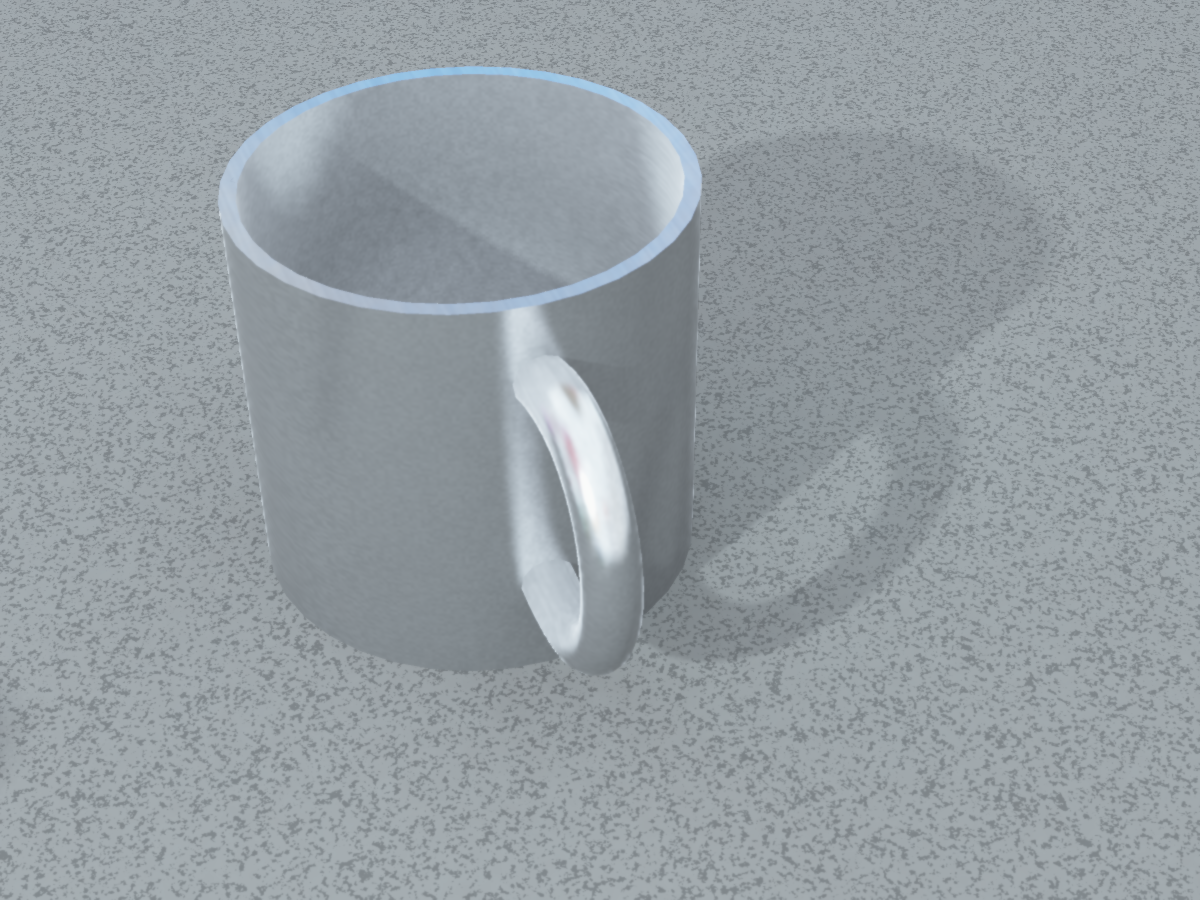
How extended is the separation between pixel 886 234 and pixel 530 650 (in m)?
0.17

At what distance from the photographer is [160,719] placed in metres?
0.35

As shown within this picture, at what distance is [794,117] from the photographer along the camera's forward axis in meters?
0.52

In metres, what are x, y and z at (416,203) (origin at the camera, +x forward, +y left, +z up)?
(0.393, 0.036, 0.049)

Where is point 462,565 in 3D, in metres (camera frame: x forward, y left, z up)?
(0.347, 0.024, -0.020)

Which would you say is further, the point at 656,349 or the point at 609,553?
the point at 656,349

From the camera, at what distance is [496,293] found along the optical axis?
40.9 cm

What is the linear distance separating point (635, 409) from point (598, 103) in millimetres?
66

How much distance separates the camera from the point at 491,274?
1.331ft

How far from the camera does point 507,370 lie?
1.059ft

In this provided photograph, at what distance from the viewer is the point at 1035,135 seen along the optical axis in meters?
0.52

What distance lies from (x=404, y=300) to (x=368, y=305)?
0.09 m

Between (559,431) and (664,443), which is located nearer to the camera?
(559,431)

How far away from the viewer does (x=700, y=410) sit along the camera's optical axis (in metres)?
0.42

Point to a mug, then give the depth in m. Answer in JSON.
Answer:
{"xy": [457, 396], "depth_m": 0.325}

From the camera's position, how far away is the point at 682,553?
38.2 cm

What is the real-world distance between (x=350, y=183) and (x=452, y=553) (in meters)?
0.08
